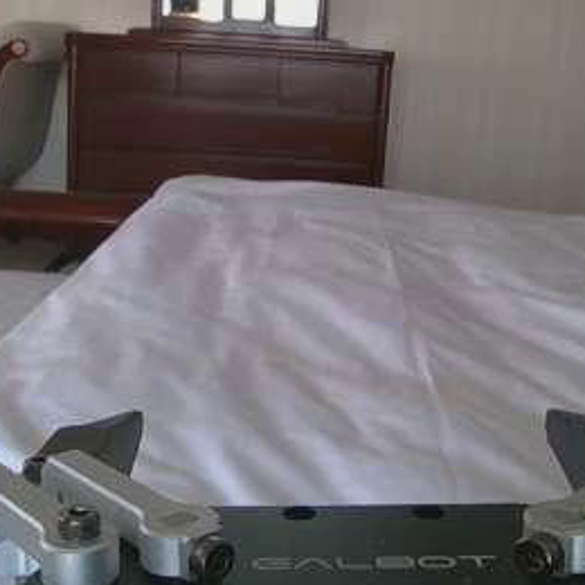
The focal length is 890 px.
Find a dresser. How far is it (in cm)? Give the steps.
Pixel: (167, 106)
Edge pixels: (70, 113), (388, 113)
Apparent span = 388 - 70 = 318 px
True span ≈ 113.2 cm
Depth = focal length · true span / apparent span = 890 · 113.2 / 318 = 316.8 cm
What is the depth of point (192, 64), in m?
3.139
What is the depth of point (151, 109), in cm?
316.9
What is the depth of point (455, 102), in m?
3.628
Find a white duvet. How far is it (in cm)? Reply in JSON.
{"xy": [318, 343], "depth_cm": 90.4}
